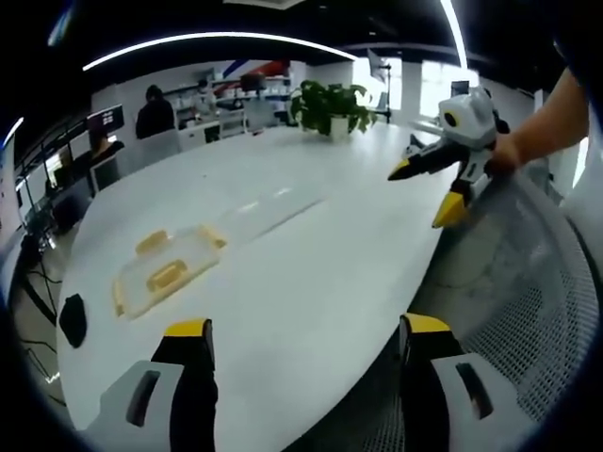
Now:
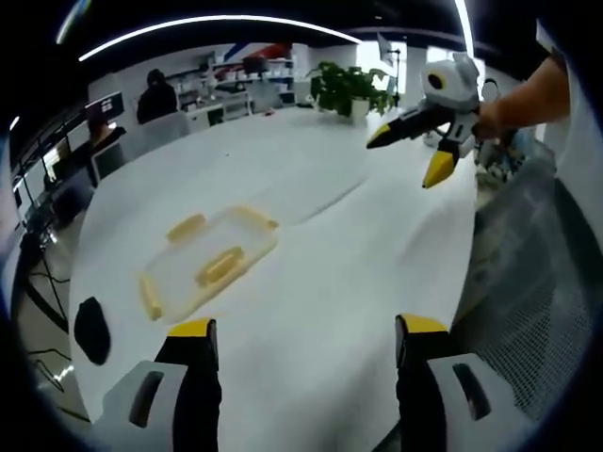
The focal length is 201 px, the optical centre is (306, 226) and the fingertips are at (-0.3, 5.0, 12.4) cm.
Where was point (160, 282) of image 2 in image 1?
[127, 286]
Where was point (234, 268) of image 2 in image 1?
[179, 278]
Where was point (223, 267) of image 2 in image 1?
[168, 277]
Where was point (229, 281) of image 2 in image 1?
[176, 287]
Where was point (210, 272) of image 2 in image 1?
[156, 280]
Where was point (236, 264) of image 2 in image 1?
[179, 274]
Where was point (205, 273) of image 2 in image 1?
[153, 280]
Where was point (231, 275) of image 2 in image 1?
[177, 283]
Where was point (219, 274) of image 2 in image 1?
[165, 282]
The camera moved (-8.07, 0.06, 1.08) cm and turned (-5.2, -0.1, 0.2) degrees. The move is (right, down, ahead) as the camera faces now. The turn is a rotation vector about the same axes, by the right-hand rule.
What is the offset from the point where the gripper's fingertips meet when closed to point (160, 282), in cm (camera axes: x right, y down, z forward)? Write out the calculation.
In image 1: (127, 286)
Lens distortion: too large to triangulate
Depth ≈ 19.5 cm
Right of the camera ≈ -18.5 cm
Down from the camera ≈ 7.0 cm
Offset = (right, down, depth) − fingertips = (-18.5, 7.0, 19.5) − (-0.3, 5.0, 12.4) = (-18.2, 2.0, 7.1) cm
Between the fingers? no
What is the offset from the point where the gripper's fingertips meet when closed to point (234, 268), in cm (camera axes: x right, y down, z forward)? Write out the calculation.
In image 1: (179, 278)
Lens distortion: too large to triangulate
Depth ≈ 20.0 cm
Right of the camera ≈ -7.7 cm
Down from the camera ≈ 4.5 cm
Offset = (right, down, depth) − fingertips = (-7.7, 4.5, 20.0) − (-0.3, 5.0, 12.4) = (-7.4, -0.5, 7.6) cm
Between the fingers? no
